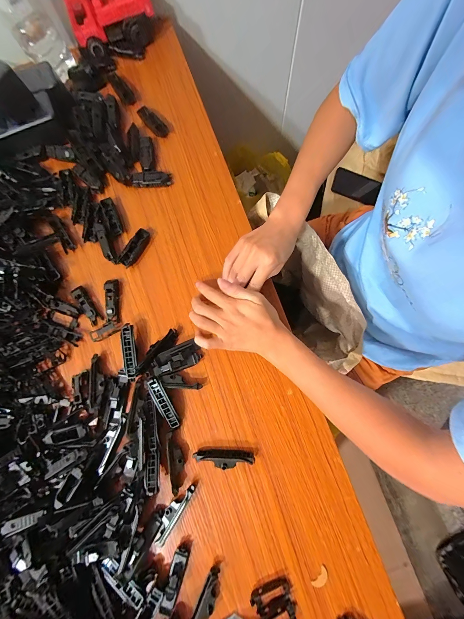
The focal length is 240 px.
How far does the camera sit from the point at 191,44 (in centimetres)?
51.9

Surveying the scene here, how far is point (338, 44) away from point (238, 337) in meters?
0.805

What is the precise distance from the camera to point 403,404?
3.205 ft

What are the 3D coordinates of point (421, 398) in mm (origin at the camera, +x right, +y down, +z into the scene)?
(755, 356, 971)

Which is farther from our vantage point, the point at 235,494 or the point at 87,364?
the point at 87,364

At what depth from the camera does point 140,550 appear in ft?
0.986

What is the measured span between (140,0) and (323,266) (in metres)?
0.531

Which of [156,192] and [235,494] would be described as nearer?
[235,494]

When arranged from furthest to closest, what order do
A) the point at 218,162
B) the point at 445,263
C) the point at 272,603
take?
the point at 218,162
the point at 272,603
the point at 445,263

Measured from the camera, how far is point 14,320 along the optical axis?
1.186 ft

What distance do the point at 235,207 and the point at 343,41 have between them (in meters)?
0.614

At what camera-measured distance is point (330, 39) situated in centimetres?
59.5

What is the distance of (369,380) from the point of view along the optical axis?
0.509 meters

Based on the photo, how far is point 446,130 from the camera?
0.656 feet

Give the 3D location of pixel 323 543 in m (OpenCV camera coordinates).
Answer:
(0.118, 0.304, 0.316)

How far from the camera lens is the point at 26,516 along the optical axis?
0.288 meters

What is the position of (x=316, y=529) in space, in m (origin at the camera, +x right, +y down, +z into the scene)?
(0.110, 0.287, 0.318)

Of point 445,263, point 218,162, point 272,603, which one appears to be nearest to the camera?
point 445,263

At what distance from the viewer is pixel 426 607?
0.784m

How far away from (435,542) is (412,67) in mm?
1367

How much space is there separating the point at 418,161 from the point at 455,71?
63 millimetres

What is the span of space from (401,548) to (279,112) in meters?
1.486

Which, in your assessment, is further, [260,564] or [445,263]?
[260,564]
